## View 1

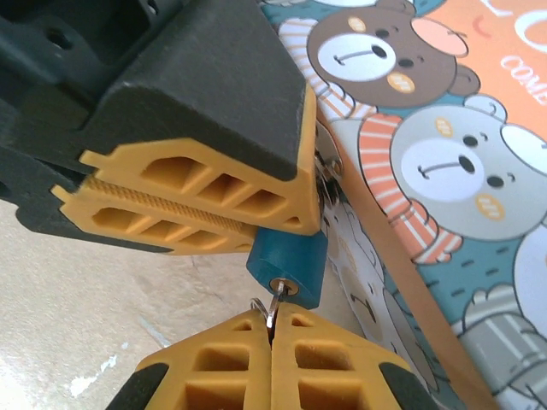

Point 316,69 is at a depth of 98 mm.
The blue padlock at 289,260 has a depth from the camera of 90 mm.
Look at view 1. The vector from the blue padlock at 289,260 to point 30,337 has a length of 120 mm.
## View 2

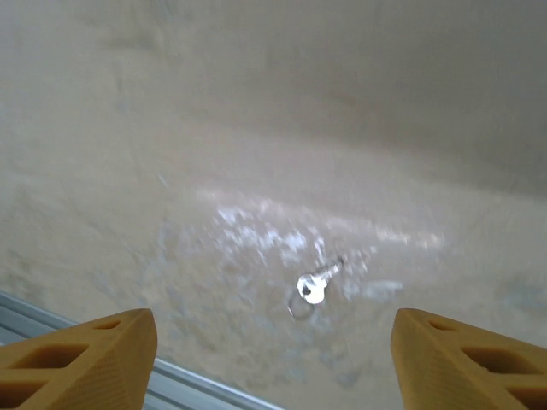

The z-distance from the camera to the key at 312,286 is 175 mm.
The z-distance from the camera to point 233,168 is 168 mm.
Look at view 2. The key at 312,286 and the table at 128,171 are 122 mm apart.
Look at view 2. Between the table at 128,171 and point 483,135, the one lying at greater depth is the table at 128,171.
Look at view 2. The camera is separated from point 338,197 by 153 mm.
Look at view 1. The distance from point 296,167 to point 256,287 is 93 mm.
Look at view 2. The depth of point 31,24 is 183 mm.
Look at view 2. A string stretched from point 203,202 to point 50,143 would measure 114 mm.
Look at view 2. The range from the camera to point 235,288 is 195 mm.
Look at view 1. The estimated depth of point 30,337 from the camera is 137 mm.
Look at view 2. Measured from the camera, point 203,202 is 182 mm away.
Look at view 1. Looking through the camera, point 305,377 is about 60 mm away.
